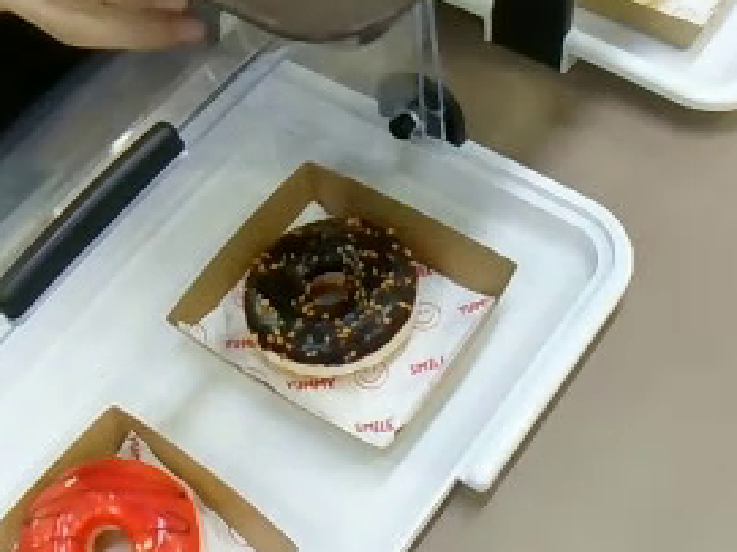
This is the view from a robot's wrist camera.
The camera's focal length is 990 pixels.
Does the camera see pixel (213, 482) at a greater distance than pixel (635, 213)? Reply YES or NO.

NO

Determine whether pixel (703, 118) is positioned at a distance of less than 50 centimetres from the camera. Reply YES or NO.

NO

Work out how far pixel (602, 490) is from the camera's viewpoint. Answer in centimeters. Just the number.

47.8

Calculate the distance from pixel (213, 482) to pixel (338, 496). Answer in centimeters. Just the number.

6.3

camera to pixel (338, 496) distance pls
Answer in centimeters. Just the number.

48.0

